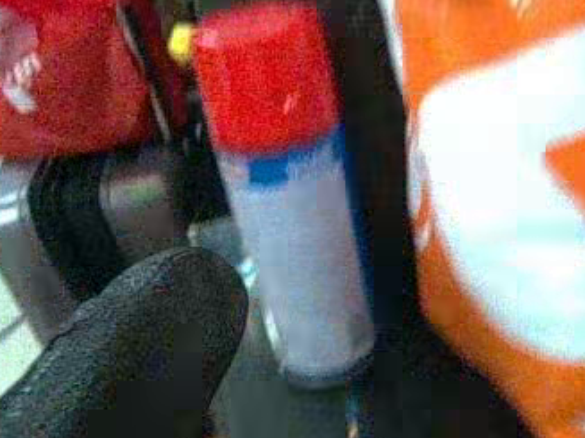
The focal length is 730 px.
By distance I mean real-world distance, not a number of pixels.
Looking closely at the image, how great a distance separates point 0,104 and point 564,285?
0.786 metres

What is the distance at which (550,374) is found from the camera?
0.262 metres

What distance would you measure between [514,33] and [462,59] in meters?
0.024

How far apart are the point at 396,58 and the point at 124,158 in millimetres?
665

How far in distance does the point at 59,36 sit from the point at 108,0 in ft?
0.215

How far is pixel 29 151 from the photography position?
0.919 metres

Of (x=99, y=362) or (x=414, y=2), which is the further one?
(x=414, y=2)

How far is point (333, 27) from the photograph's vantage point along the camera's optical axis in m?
0.322

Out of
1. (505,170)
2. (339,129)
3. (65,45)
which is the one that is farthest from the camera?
(65,45)

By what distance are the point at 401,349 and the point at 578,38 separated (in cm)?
22.3

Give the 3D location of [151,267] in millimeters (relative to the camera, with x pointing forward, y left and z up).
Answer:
(91, 17, -6)

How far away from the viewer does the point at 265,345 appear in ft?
1.361

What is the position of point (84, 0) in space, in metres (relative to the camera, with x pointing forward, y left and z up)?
(0.852, 0.225, 0.241)

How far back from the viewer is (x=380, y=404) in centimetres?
36.2

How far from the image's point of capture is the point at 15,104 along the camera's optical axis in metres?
0.877

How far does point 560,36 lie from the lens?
205 mm

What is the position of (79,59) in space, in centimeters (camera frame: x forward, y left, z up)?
(85.5, 23.2, 17.6)

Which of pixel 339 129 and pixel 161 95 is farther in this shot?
pixel 161 95

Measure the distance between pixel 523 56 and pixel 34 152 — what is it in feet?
2.616

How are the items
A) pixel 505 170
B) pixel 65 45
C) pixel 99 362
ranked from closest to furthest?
pixel 99 362 < pixel 505 170 < pixel 65 45

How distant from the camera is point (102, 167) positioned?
0.904 metres

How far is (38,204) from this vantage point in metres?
0.890

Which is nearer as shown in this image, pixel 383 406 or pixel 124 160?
pixel 383 406
